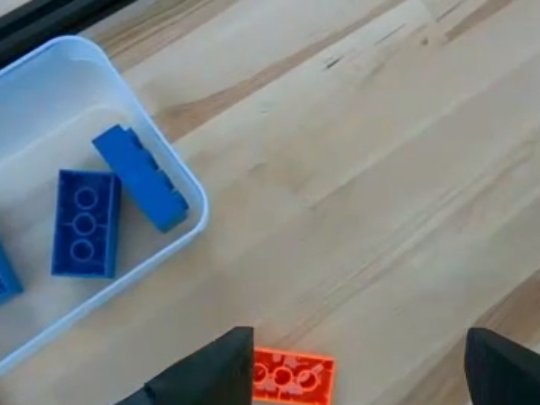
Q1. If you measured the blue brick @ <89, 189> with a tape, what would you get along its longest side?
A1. 2.5 inches.

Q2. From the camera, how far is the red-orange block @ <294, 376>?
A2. 12.0 inches.

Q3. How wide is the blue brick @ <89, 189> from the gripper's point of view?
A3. 1.4 inches.

